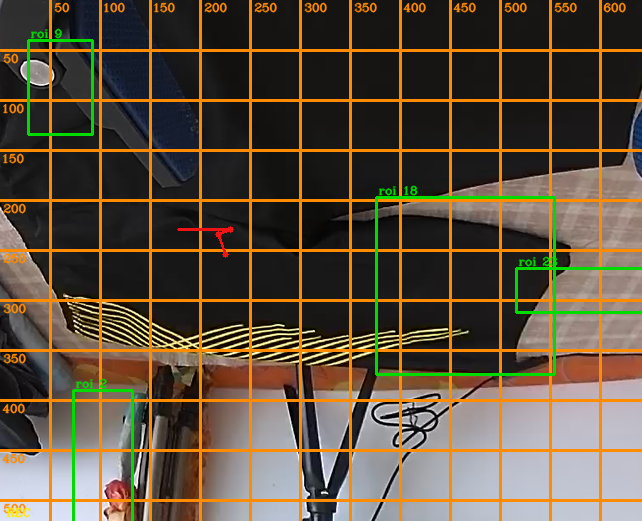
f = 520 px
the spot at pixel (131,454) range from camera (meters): 0.552
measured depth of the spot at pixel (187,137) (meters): 0.108
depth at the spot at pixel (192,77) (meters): 0.284
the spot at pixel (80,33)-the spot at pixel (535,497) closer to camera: spot at pixel (80,33)
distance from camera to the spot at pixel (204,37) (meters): 0.266
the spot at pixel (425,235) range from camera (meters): 0.387
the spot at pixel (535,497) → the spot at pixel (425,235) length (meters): 0.369
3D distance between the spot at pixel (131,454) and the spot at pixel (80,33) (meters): 0.576
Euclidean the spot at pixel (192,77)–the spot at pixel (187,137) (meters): 0.200
